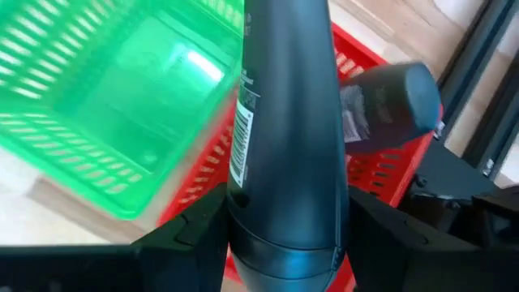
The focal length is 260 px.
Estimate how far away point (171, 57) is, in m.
0.19
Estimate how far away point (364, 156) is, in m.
0.20
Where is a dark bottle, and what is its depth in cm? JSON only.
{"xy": [285, 105], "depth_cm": 6.4}
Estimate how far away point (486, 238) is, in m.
0.12
